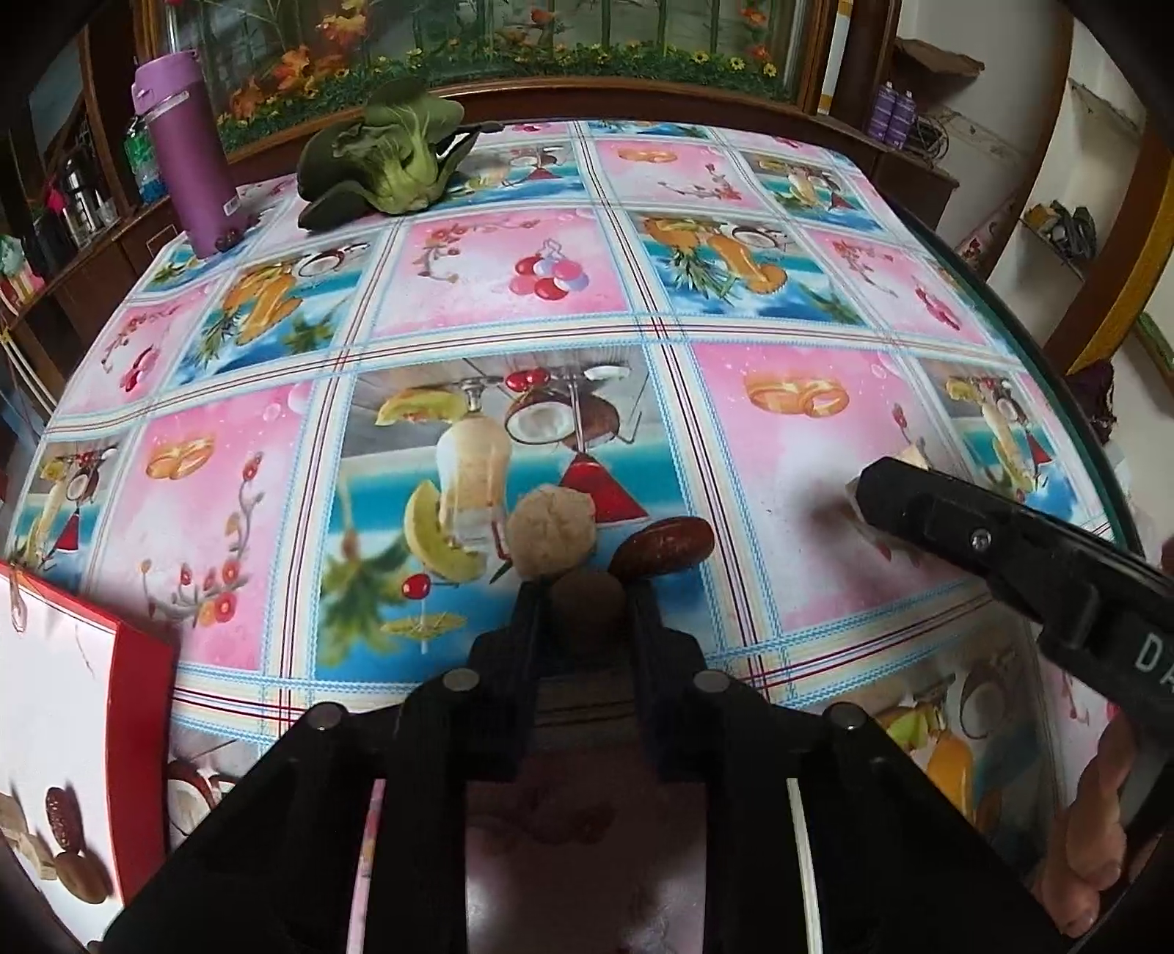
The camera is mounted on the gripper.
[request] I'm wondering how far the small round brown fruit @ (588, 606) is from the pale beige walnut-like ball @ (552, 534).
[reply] 0.9 inches.
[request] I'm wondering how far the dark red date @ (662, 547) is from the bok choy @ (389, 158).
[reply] 11.1 inches.
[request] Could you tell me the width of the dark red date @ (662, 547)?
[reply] 0.6 inches.
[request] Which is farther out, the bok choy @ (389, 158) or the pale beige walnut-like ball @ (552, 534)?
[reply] The bok choy.
